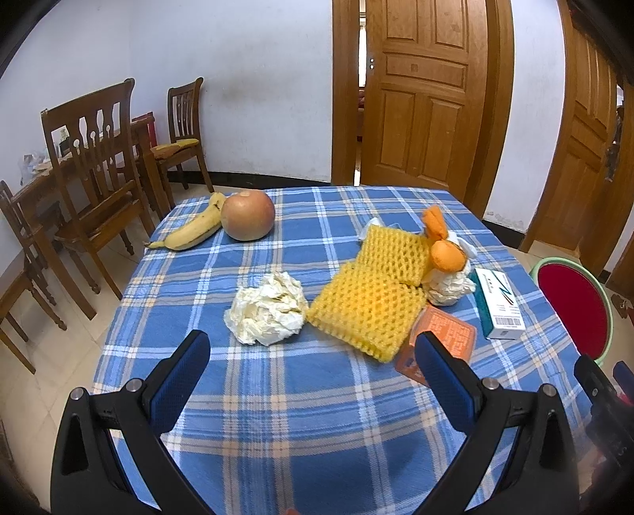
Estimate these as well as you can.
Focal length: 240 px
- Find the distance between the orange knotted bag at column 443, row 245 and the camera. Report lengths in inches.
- It's about 7.3 inches away.
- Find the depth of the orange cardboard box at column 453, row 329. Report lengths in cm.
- Maybe 15.8 centimeters.
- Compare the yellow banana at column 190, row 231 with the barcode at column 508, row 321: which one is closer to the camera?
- That's the barcode.
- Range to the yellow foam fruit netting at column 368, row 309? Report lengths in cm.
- It's about 19.1 centimeters away.
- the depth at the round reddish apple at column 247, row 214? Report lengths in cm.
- 28.1 centimeters from the camera.
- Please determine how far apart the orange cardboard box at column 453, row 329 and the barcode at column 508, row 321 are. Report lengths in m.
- It comes to 0.096 meters.
